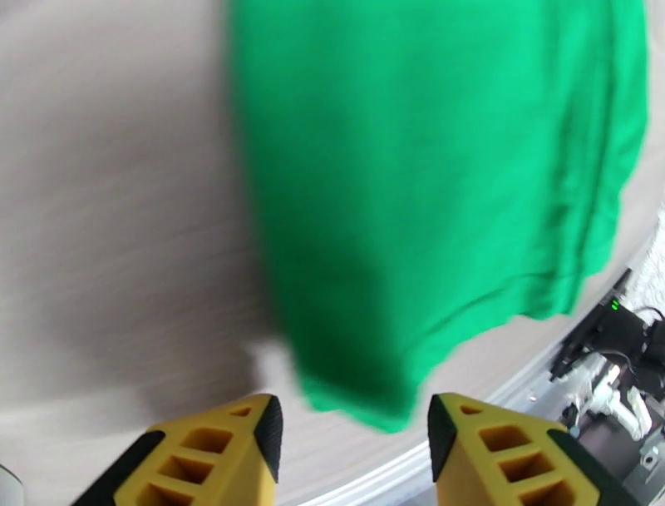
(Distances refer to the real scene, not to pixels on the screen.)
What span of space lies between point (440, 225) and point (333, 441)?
0.337 ft

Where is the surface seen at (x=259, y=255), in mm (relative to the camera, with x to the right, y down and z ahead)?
(-19, 2, 78)

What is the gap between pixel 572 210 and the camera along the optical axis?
13.6 cm

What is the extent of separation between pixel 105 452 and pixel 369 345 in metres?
0.098

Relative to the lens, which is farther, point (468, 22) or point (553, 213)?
point (553, 213)

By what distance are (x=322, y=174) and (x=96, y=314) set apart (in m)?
0.060

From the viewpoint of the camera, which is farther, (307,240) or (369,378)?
(369,378)

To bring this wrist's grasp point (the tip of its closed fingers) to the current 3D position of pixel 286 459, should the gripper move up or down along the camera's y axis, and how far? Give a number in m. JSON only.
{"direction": "down", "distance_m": 0.041}

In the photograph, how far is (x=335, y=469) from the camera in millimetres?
152

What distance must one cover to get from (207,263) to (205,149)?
2.5cm

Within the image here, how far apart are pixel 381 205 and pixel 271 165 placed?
0.028m

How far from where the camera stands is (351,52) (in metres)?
0.062

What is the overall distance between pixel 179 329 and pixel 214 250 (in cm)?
2.2

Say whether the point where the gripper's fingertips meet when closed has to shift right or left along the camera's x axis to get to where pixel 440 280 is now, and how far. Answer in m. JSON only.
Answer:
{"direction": "right", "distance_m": 0.029}

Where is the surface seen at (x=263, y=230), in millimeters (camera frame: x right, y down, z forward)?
(-17, -4, 75)

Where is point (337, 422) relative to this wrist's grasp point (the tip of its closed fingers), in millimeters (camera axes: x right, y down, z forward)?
(-4, 22, 37)

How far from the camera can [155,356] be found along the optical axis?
0.074 m

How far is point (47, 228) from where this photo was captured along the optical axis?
0.162 ft

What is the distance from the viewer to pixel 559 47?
9.2cm

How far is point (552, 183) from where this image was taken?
12.3cm

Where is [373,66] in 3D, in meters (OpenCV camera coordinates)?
(0.007, -0.038, 0.066)

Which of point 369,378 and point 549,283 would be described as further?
point 549,283

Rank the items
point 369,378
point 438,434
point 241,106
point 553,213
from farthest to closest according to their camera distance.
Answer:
point 553,213 > point 369,378 > point 438,434 > point 241,106

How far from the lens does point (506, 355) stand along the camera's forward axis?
0.190 meters

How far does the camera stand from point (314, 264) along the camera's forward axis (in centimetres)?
8.3

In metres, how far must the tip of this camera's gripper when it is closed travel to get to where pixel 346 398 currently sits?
0.017

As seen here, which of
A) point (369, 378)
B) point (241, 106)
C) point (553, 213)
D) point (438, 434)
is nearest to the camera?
point (241, 106)
